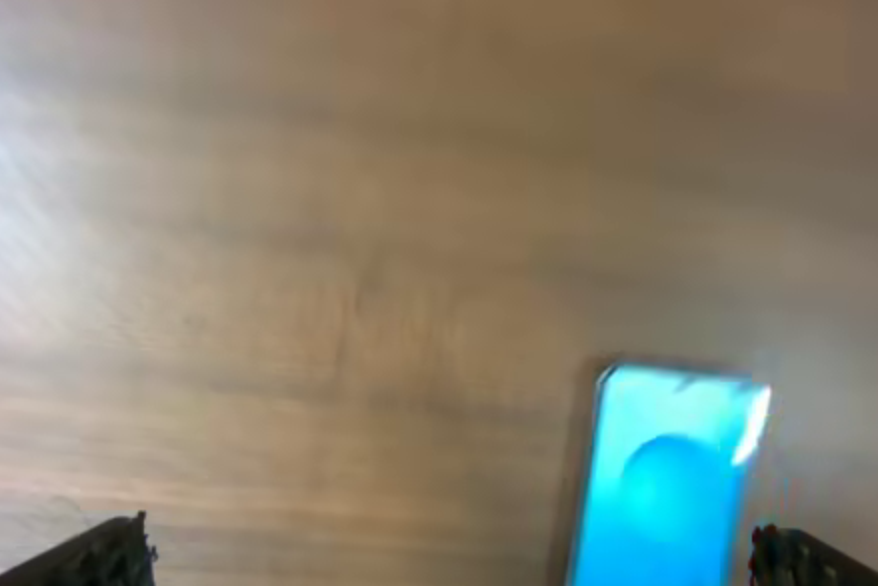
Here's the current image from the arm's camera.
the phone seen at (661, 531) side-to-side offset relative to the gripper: 81 millimeters right.
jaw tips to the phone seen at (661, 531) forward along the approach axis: 131 millimeters.
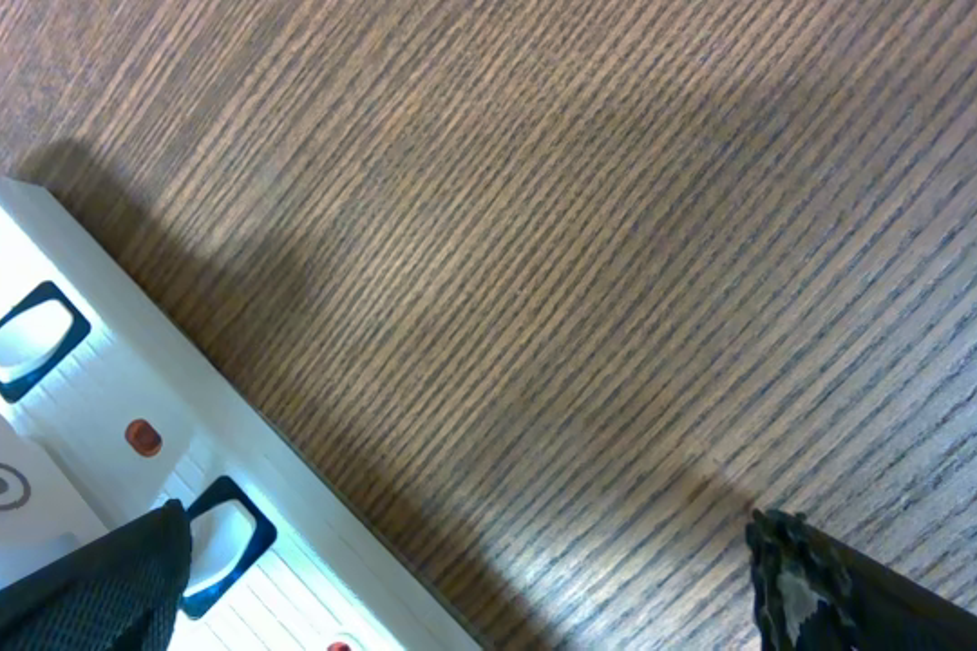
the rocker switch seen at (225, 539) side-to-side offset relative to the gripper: 44 millimeters left.
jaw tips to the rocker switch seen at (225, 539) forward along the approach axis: 6 millimeters.
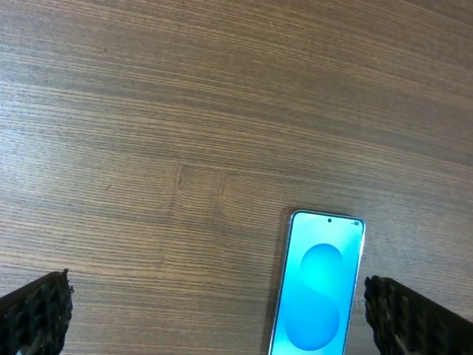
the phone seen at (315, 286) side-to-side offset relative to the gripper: 80 millimeters right.
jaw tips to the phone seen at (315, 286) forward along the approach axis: 138 millimeters.
